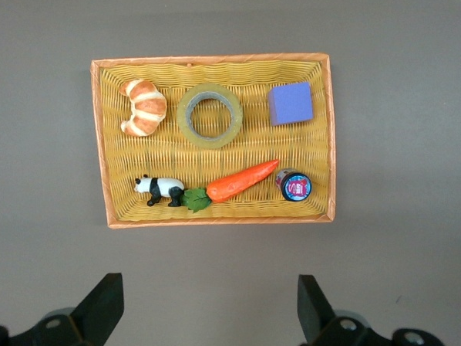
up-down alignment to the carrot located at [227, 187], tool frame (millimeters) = up: 16
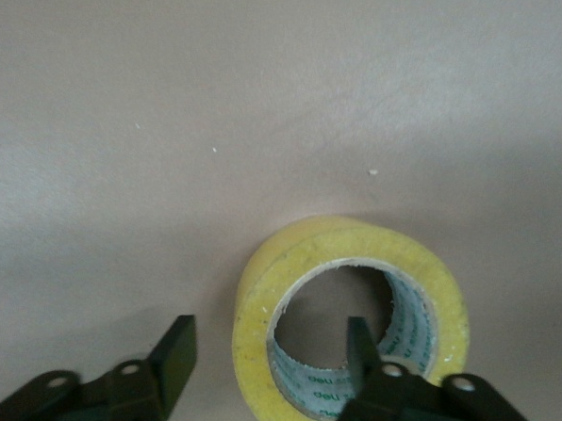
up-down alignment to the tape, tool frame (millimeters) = down: 23
